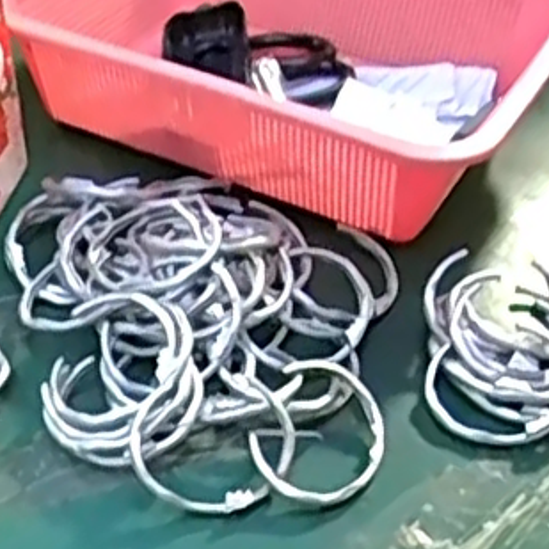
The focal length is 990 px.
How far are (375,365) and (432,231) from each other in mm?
111

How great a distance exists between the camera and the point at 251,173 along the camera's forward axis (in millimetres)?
548

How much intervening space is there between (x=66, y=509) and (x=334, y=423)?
12.4 centimetres

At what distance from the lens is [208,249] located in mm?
442

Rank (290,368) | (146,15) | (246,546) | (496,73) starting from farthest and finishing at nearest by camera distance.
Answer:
(146,15), (496,73), (290,368), (246,546)

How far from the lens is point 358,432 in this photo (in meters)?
0.44

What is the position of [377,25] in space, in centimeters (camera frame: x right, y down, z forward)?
(6.5, -15.9, 65.3)

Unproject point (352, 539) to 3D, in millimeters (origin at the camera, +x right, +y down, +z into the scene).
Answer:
(31, 106, 395)

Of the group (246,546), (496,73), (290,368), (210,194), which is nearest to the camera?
(246,546)

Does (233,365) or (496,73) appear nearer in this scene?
(233,365)

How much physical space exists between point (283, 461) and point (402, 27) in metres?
0.34

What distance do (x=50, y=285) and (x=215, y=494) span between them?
15.0 centimetres

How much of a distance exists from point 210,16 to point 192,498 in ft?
1.08

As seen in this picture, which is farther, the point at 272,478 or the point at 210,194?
the point at 210,194

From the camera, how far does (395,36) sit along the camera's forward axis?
651 millimetres

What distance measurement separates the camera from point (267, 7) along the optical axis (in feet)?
2.22

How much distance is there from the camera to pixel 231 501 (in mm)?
396

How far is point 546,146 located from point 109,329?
1.001 feet

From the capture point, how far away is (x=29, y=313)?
47.0 centimetres

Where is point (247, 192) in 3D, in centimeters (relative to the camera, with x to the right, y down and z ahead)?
(-1.5, -4.4, 54.5)

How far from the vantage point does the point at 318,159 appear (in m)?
0.52

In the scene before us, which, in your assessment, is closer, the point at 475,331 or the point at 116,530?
the point at 116,530

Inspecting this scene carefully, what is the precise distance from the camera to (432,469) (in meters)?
0.43
